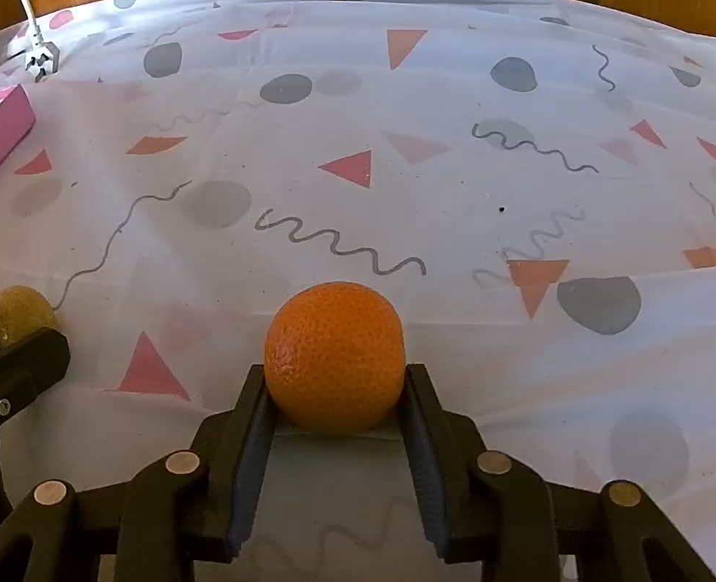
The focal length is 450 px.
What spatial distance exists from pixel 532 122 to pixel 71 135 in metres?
0.266

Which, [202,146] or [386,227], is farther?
[202,146]

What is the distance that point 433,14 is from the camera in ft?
1.011

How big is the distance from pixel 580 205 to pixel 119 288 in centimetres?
19.0

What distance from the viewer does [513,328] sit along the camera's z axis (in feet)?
0.453

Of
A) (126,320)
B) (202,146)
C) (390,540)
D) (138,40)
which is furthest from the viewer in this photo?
(138,40)

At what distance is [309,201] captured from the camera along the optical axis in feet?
0.583

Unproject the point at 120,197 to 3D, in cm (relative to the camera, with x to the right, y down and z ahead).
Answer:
(-10.7, -4.1, 17.8)

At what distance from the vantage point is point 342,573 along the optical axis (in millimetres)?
92

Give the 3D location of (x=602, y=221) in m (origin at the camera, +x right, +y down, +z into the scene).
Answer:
(0.105, -0.028, 0.170)

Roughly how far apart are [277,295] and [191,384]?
41 mm

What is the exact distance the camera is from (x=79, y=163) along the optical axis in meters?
0.197

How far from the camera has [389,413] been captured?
109 mm

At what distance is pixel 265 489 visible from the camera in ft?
0.346

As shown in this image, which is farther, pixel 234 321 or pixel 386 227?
pixel 386 227

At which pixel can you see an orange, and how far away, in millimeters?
(336, 359), 100 millimeters

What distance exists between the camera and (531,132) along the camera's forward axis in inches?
8.33

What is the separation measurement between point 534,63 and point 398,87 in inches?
3.70
